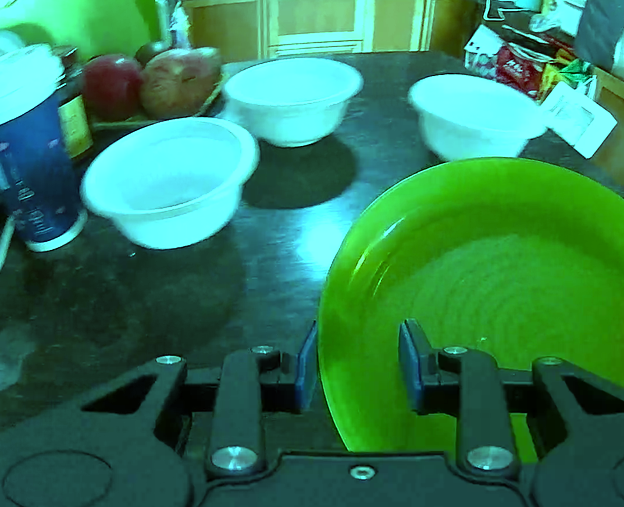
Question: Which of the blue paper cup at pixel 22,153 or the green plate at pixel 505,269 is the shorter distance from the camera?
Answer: The green plate is nearer the lens.

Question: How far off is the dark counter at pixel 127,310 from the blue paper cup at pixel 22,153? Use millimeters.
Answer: ~135 mm

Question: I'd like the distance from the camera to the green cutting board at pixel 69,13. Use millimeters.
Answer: About 465 mm from the camera.

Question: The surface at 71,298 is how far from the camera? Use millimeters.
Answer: 279 mm or so.

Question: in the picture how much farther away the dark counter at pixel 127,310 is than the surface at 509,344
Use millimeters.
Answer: Approximately 106 mm.

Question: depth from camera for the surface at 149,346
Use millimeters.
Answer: About 252 mm.

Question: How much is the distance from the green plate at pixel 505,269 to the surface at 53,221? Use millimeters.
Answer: It comes to 318 mm.

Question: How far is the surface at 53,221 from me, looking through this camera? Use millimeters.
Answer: Roughly 301 mm.

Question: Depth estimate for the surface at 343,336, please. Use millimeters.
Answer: About 165 mm from the camera.

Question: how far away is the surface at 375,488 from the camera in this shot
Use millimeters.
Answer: 57 mm or so.

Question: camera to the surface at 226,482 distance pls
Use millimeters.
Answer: I'd say 60 mm.

